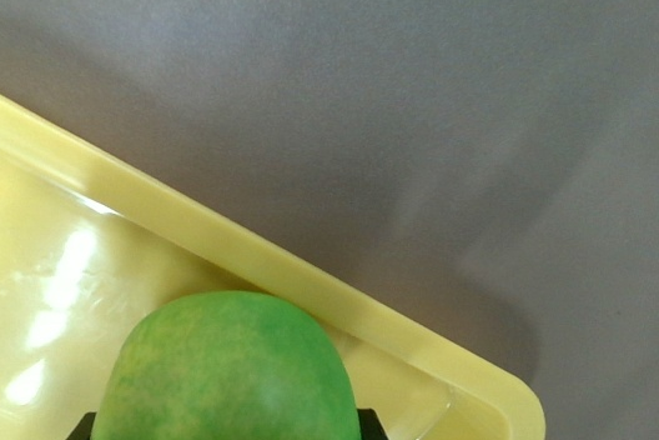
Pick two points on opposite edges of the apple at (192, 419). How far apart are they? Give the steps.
Actual size: about 7.1 cm
Edge pixels: (95, 419), (357, 419)
Size in pixels = 357 - 95 = 262 px
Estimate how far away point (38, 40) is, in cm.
14.7
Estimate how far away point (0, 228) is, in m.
0.165
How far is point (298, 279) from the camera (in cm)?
14.7
